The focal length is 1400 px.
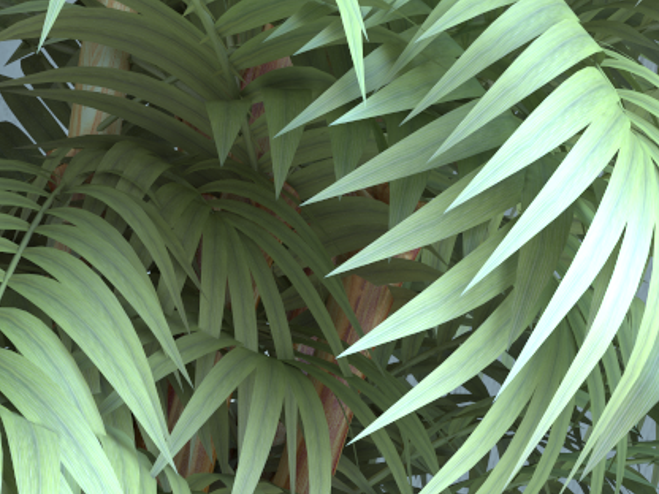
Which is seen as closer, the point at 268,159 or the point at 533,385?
the point at 533,385

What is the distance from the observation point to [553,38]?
0.39 m

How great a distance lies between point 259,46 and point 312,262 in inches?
3.2

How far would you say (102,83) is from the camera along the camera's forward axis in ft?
1.81

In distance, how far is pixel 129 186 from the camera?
1.72ft

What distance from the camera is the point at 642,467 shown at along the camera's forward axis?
159 cm

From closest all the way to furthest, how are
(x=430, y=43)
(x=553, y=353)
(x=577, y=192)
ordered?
(x=577, y=192)
(x=553, y=353)
(x=430, y=43)

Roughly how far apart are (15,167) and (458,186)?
187 mm

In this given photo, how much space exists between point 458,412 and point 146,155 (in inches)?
8.1

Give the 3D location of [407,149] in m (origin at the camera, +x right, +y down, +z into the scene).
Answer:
(0.02, -0.03, 0.42)

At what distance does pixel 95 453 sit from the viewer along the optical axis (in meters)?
0.37

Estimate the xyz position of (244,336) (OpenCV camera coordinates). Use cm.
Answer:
(-3, 3, 49)

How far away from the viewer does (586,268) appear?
0.35 meters

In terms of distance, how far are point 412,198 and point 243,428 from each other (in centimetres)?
11

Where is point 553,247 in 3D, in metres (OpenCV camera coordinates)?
(0.07, 0.00, 0.41)

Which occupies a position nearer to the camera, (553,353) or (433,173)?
(553,353)

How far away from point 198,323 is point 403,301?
0.15 metres

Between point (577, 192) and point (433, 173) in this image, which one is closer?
point (577, 192)

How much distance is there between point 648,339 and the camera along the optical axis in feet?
1.22

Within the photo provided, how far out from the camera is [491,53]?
39cm

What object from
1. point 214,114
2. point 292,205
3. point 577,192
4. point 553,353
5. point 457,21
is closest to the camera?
point 577,192

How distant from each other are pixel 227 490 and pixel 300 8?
0.56 ft

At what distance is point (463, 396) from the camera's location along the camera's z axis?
0.70m
